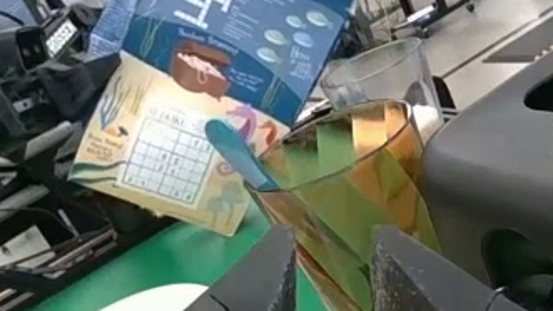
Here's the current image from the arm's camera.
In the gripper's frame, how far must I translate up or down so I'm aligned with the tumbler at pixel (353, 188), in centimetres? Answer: For the arm to point straight at the tumbler at pixel (353, 188), its up/down shift in the gripper frame is 4.1 centimetres down.
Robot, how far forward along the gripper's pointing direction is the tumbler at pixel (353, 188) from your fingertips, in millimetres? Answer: 121 millimetres ahead.
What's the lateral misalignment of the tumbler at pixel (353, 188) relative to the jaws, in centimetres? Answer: For the tumbler at pixel (353, 188): 2.2 centimetres to the right.
